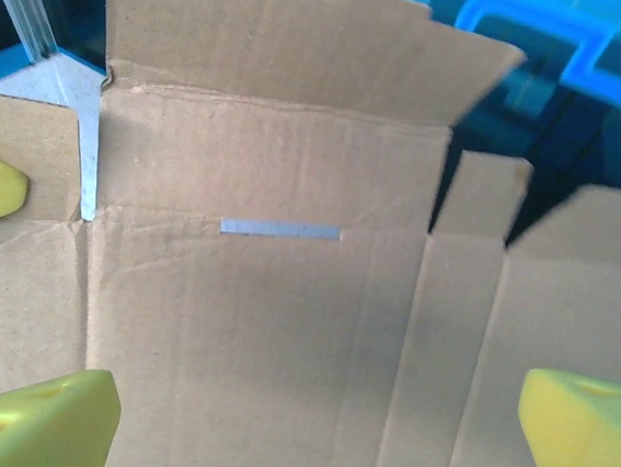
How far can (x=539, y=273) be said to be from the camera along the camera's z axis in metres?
0.23

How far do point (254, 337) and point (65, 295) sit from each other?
8.3 centimetres

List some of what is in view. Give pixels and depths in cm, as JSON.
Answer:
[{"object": "paper box", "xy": [266, 325], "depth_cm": 20.4}]

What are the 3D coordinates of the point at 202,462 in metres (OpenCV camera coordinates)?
(-0.054, 0.114, 0.213)

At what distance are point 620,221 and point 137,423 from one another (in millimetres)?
267

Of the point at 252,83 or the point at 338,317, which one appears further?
the point at 338,317

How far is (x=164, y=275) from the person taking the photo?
186mm

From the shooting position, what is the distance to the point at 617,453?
0.07 meters

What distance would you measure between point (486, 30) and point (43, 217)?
37.9cm

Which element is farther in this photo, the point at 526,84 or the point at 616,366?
the point at 526,84

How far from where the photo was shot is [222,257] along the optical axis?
0.19 metres

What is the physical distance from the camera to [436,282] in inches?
8.87

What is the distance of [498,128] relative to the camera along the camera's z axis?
1.398ft

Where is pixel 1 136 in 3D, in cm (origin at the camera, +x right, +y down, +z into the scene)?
(-10.2, -3.2, 14.0)

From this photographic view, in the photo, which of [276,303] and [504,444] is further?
[504,444]

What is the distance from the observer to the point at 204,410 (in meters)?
0.21

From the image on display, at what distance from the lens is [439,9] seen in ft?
1.27

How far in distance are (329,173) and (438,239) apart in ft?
0.23
